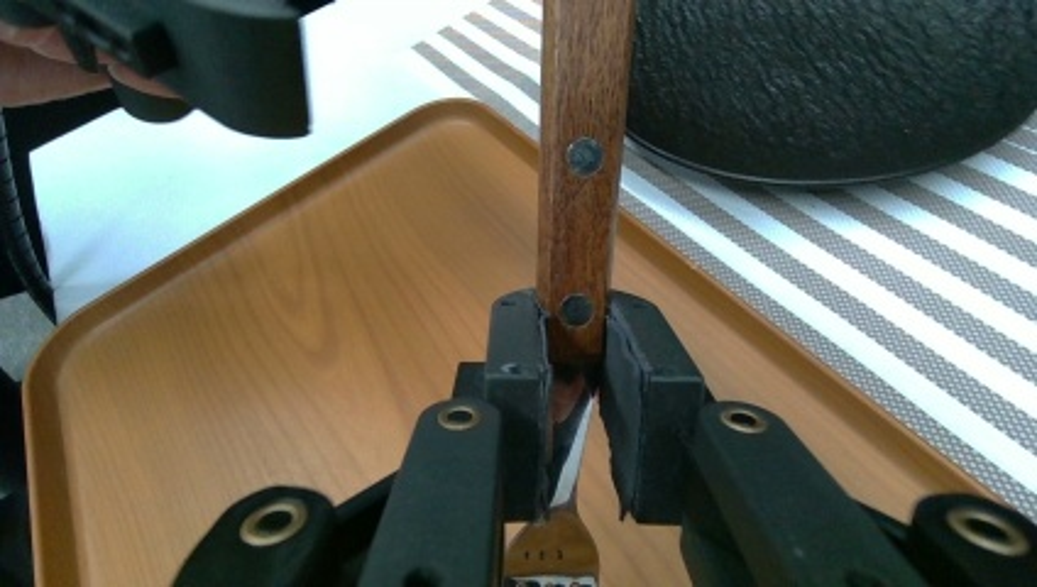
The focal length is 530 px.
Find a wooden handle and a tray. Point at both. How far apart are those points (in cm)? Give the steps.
Wooden handle: at (588, 25), depth ≈ 7.4 cm
Tray: at (245, 375), depth ≈ 24.1 cm
Difference in the image plane ≈ 15.3 cm
Depth difference = 24.1 - 7.4 = 16.7 cm
Total distance = √(difference in the image plane² + depth difference²) = √(15.3² + 16.7²) = 22.6 cm
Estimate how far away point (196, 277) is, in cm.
28.3
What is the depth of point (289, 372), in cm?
23.7
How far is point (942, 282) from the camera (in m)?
0.206
